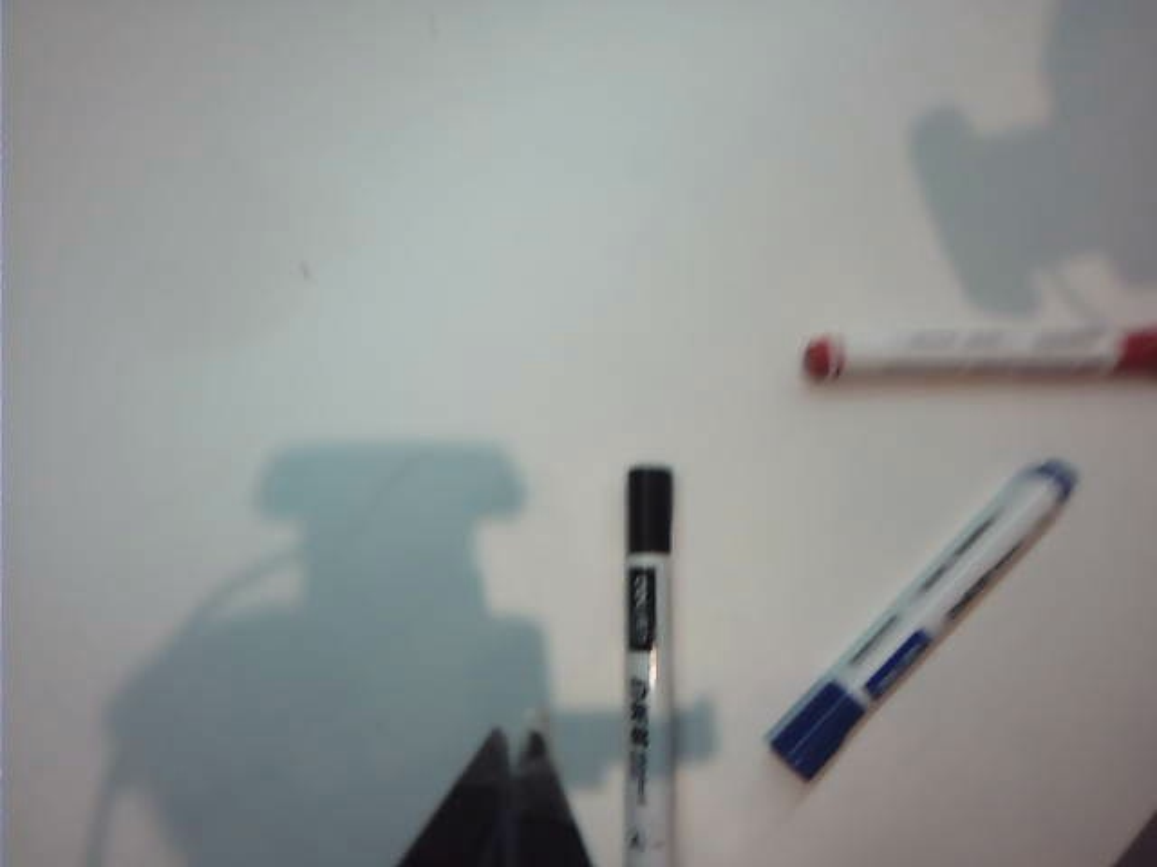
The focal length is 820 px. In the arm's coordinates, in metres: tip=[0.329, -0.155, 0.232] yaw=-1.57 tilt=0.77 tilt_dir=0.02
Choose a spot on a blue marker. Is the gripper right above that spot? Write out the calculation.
Blue marker: at (814, 730)
Where the gripper would land: (575, 691)
Offset right in the image ≈ 0.080 m
Offset up in the image ≈ -0.010 m
Image right, in the arm's axes = (cos(yaw), sin(yaw)) = (cos(-1.57), sin(-1.57)) = (0.001, -1.000)
Image up, in the arm's axes = (-sin(yaw), cos(yaw)) = (1.000, 0.001)
Move = offset right × image right + offset up × image up = 0.080 × (0.001, -1.000) + (-0.010) × (1.000, 0.001) = (-0.010, -0.080) m
Goal = tip + move = (0.329, -0.155) + (-0.010, -0.080) = (0.319, -0.235) m
Length of the move = √((-0.010)² + (-0.080)²) = 0.081 m
Lined up (within 0.02 m)? 0.081 ≥ 0.02, so no
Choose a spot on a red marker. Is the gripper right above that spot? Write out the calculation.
Red marker: at (930, 351)
Where the gripper would land: (575, 691)
Offset right in the image ≈ 0.134 m
Offset up in the image ≈ 0.129 m
Image right, in the arm's axes = (cos(yaw), sin(yaw)) = (cos(-1.57), sin(-1.57)) = (0.001, -1.000)
Image up, in the arm's axes = (-sin(yaw), cos(yaw)) = (1.000, 0.001)
Move = offset right × image right + offset up × image up = 0.134 × (0.001, -1.000) + 0.129 × (1.000, 0.001) = (0.129, -0.134) m
Goal = tip + move = (0.329, -0.155) + (0.129, -0.134) = (0.458, -0.289) m
Length of the move = √(0.129² + (-0.134)²) = 0.186 m
Lined up (within 0.02 m)? 0.186 ≥ 0.02, so no
